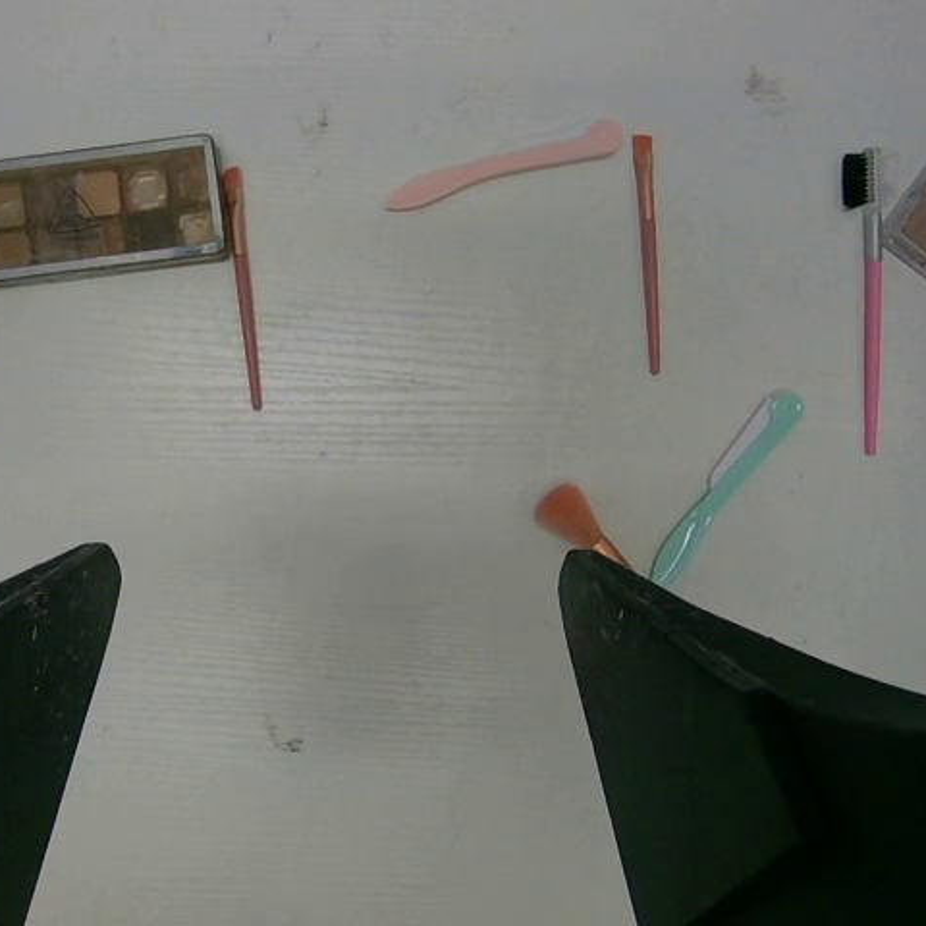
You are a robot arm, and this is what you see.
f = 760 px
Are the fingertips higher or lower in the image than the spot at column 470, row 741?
higher

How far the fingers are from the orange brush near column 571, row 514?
about 20 cm

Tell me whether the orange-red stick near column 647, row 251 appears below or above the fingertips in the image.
above

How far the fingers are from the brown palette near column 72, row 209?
about 25 cm

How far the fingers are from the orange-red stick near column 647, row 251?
about 25 cm

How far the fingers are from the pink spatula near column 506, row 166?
about 24 cm

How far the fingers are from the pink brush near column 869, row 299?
about 30 cm

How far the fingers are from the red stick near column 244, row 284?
about 21 cm

